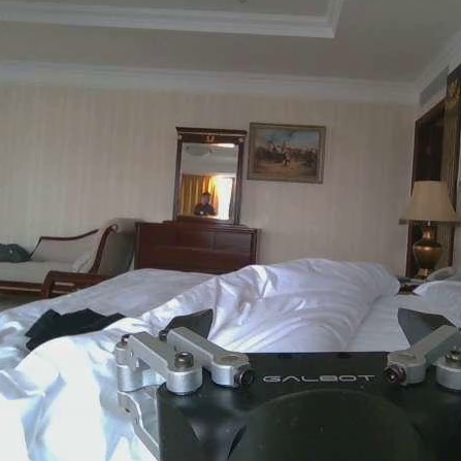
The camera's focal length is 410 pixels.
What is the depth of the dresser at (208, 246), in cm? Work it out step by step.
Real size ≈ 114.2 cm
Edges: (136, 242), (255, 250)
Size in pixels = sqrt((255 - 136)^2 + (250 - 242)^2) = 119 px
Depth = focal length * real size / size in pixels = 410 * 114.2 / 119 = 393.5 cm
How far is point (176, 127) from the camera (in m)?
4.190
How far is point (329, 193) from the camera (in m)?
4.290
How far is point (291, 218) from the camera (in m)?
4.296
